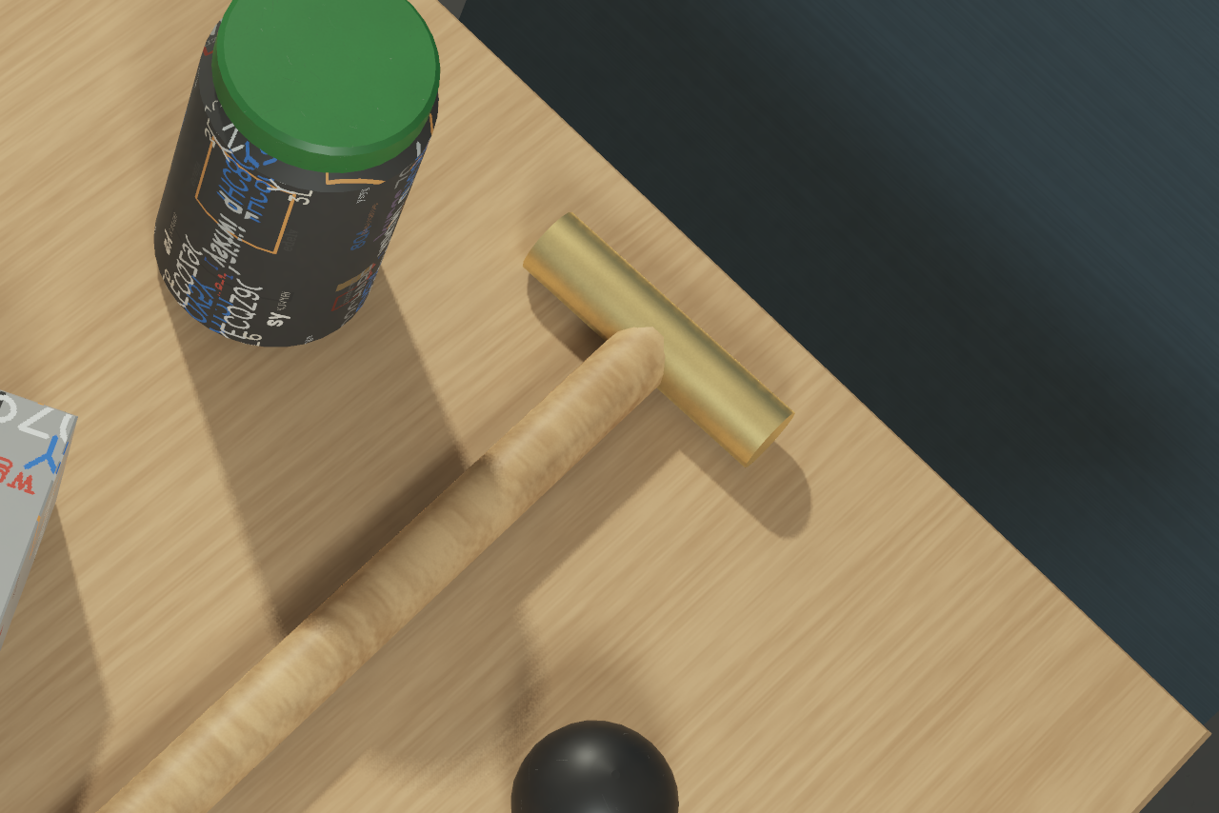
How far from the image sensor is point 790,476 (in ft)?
4.179

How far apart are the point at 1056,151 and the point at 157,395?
1.654 ft

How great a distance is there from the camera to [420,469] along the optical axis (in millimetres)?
1237

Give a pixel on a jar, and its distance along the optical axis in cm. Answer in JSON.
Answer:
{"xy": [295, 164], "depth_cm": 113.6}

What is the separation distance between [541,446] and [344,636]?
4.10 inches

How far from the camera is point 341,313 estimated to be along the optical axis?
123.5cm

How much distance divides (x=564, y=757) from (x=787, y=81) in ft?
1.958

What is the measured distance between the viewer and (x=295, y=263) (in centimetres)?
118.4

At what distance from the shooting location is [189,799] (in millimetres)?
1135

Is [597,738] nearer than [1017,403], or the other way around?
[597,738]

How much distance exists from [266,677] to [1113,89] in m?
0.533

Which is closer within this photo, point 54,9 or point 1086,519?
point 54,9

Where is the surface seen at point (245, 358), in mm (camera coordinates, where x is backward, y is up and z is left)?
(-1240, 17, 129)

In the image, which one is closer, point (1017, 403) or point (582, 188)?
point (582, 188)

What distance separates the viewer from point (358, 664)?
117.9 cm

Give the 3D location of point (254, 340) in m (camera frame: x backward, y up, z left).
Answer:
(-1.233, 0.023, 0.125)

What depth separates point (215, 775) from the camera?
114.1 centimetres

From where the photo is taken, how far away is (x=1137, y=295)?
158.3 cm
